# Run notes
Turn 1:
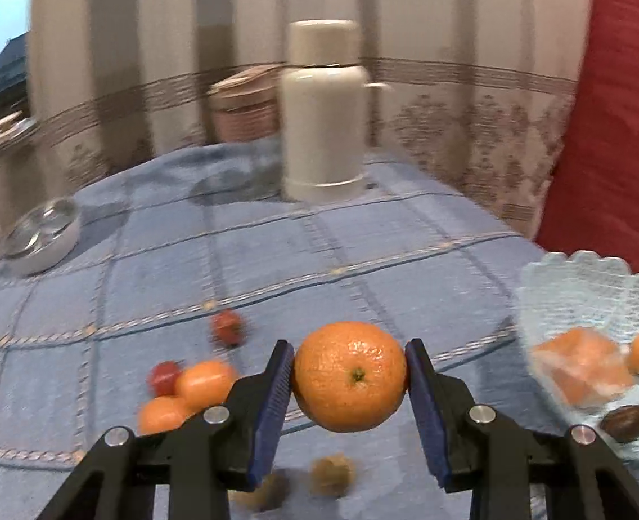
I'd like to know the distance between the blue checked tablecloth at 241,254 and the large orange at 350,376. approximately 28.1 centimetres
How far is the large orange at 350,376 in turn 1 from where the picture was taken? approximately 10.2 centimetres
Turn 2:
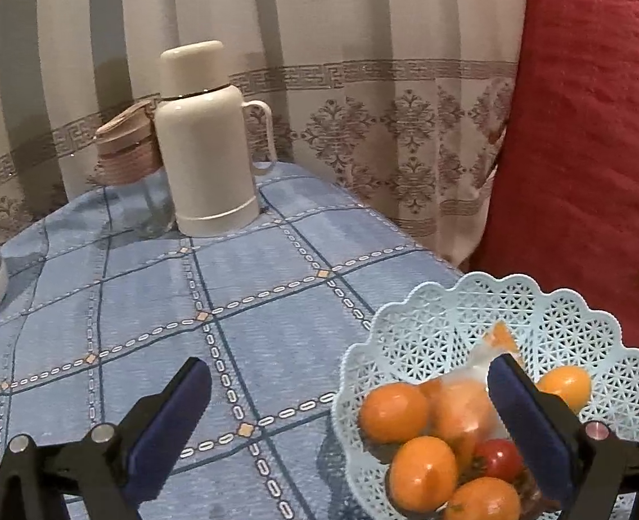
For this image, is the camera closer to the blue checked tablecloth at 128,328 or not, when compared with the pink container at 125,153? yes
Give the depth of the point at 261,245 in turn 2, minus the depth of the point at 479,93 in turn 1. -27.6 centimetres
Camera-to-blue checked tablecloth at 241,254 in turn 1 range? approximately 36.3 centimetres
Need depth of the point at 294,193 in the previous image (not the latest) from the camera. approximately 47.5 centimetres
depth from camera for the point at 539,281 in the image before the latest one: approximately 24.3 centimetres
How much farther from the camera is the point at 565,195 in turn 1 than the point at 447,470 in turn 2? 76.8 centimetres
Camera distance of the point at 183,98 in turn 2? approximately 35.8 centimetres
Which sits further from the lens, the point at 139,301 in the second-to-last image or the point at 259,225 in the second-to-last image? the point at 259,225 in the second-to-last image
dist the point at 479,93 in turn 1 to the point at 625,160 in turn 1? approximately 51.8 centimetres
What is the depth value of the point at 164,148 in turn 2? approximately 38.5 centimetres
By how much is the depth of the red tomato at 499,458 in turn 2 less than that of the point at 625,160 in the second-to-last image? 53.6 centimetres
